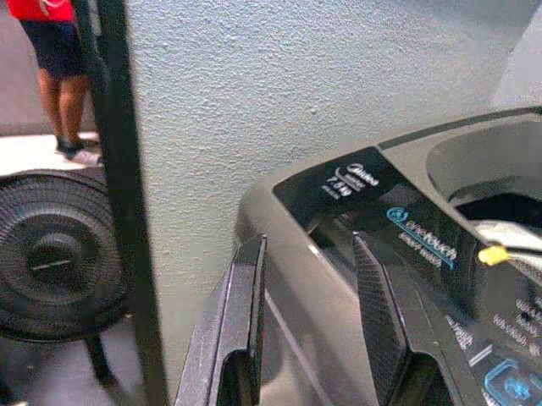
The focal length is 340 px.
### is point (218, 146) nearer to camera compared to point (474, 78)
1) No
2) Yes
2) Yes

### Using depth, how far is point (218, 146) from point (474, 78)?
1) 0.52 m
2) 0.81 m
1) 0.52 m

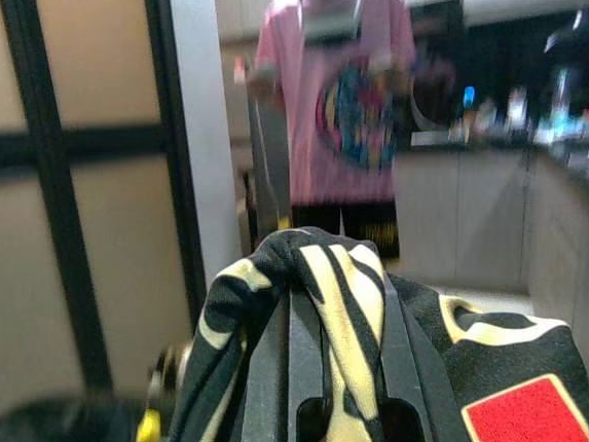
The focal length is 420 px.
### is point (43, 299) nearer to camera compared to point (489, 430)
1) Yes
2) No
2) No

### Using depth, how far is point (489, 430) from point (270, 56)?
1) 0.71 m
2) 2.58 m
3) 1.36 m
3) 1.36 m

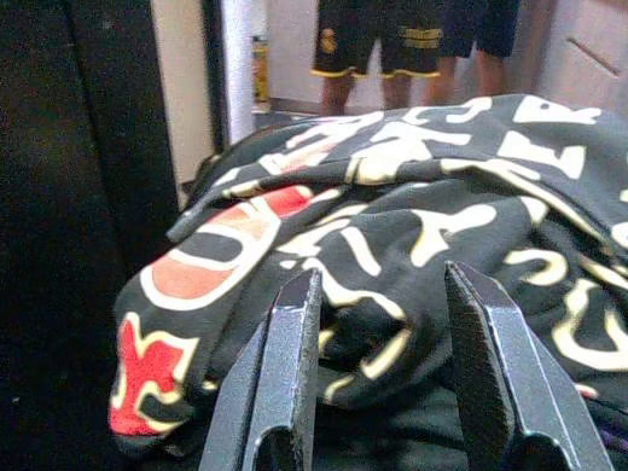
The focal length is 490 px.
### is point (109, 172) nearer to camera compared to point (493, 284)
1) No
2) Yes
1) No

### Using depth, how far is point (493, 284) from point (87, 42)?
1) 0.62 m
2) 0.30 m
2) 0.30 m

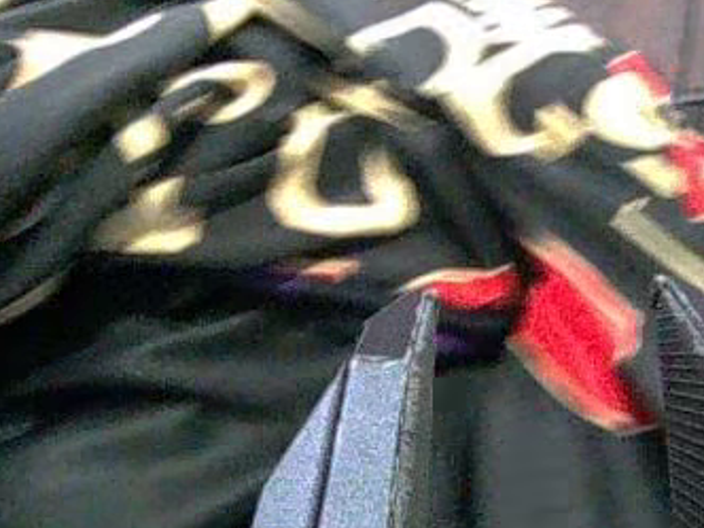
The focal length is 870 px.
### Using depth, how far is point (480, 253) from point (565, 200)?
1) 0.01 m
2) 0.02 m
2) 0.02 m

